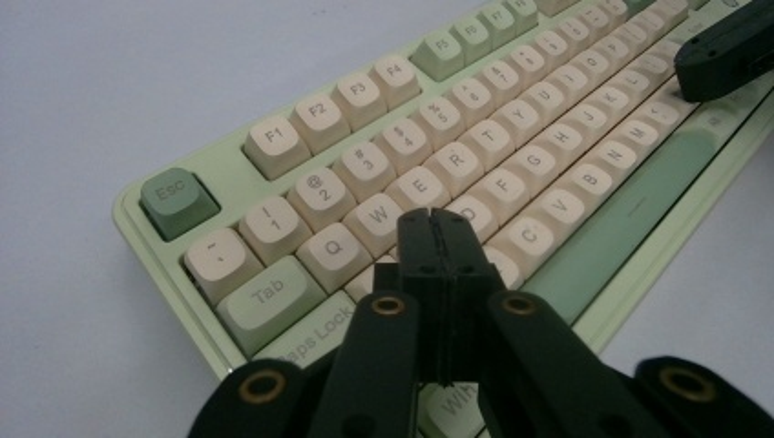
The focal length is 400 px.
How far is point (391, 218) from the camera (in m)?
0.132
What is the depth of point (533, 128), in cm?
16.1
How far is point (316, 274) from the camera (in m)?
0.121
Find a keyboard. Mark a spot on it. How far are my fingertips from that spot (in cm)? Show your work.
Where the fingertips would meet: pixel (421, 245), depth ≈ 11.4 cm
Keyboard: pixel (517, 123), depth ≈ 15.9 cm
Ahead = object depth − fingertip depth = 15.9 − 11.4 = 4.5 cm
Right of the fingertips ≈ 4.3 cm
Down from the fingertips ≈ -4.6 cm
Straight-line distance = √(ahead² + right² + down²) = √(4.5² + 4.3² + (-4.6)²) = 7.7 cm
